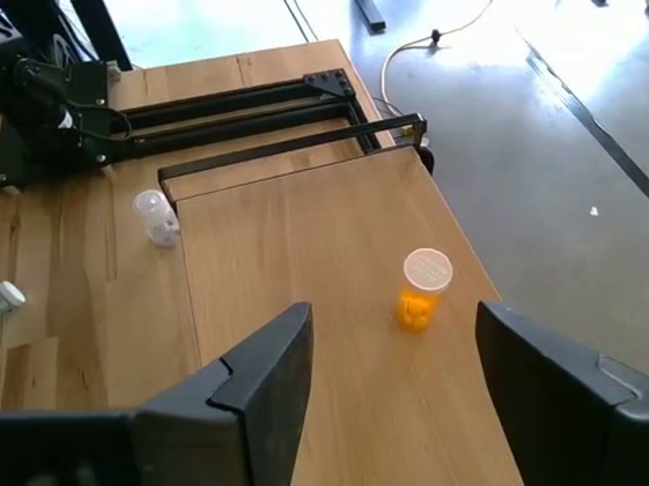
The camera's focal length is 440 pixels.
Operator: How far is the orange bottle at (423, 292) from pixel (584, 69), in meters?
Robot: Close to 2.3 m.
Operator: Pixel (381, 51) from pixel (425, 85), distance, in meters?
Robot: Around 0.3 m, point to point.
Operator: how far apart pixel (468, 434) and pixel (173, 371)
Give it in meters.
Robot: approx 0.3 m
Operator: Depth reading at pixel (381, 51), in meters?
Robot: That's 2.1 m.
Operator: So how far away from us is the orange bottle at (423, 292) in this picture, in meters?
Robot: It's about 0.2 m away.
